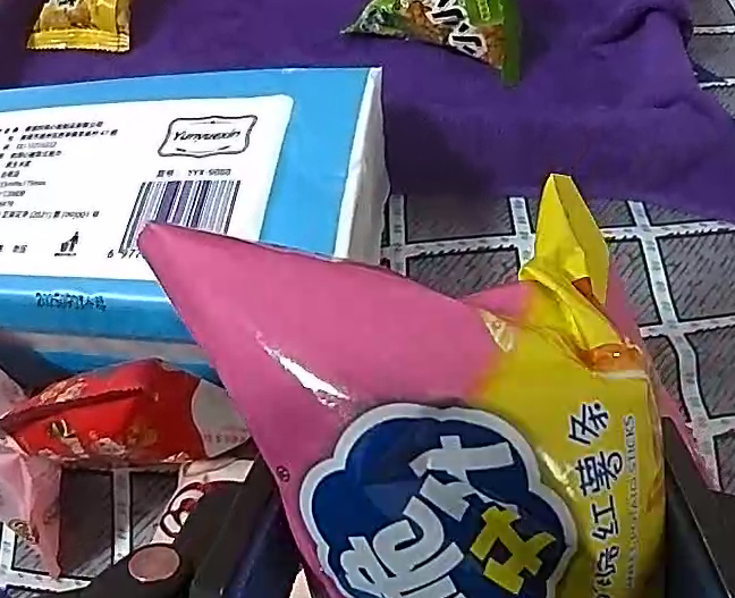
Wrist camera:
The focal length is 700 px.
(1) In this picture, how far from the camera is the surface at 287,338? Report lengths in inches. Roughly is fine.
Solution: Relative to the camera, the surface at 287,338 sits at a depth of 3 inches.
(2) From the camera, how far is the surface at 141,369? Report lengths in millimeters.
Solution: The distance between the lens and the surface at 141,369 is 151 millimeters.
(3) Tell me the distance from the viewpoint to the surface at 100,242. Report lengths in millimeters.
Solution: Seen from the camera, the surface at 100,242 lies at a depth of 174 millimeters.
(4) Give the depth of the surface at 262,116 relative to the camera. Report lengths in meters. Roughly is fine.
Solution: The distance between the lens and the surface at 262,116 is 0.19 meters.
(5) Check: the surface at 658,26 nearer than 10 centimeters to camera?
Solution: no
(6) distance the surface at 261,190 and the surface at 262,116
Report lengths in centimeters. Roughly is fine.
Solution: Measured in 3D, the distance from the surface at 261,190 to the surface at 262,116 is 3 centimeters.
